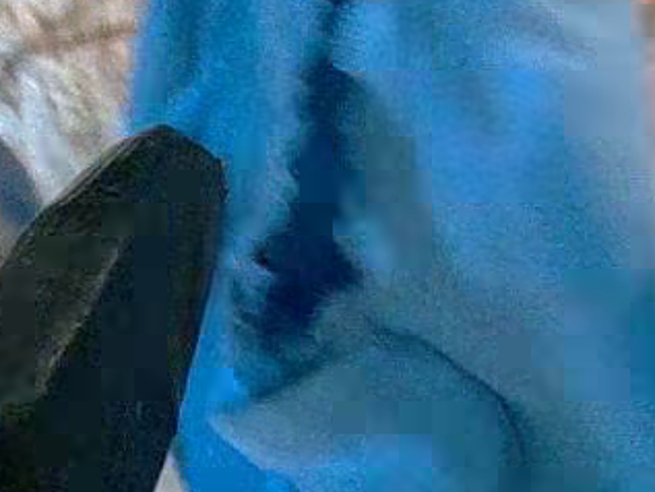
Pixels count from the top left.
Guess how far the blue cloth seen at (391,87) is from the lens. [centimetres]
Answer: 10.8 centimetres.
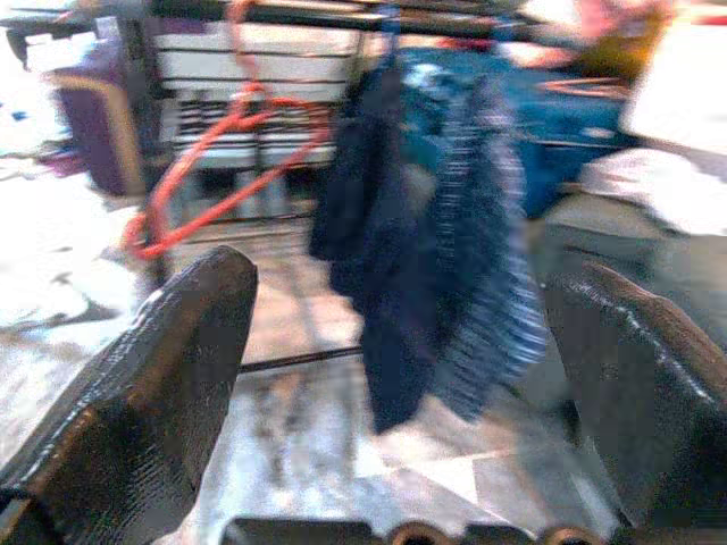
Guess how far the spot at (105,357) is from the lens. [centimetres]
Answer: 6.6 centimetres.
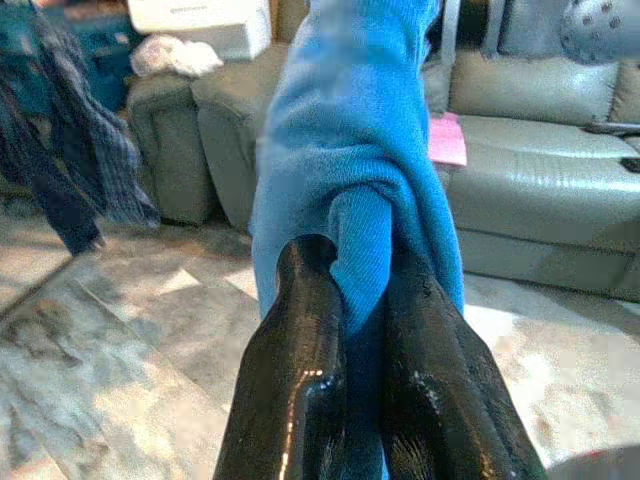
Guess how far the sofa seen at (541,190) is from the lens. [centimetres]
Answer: 106.1 centimetres.
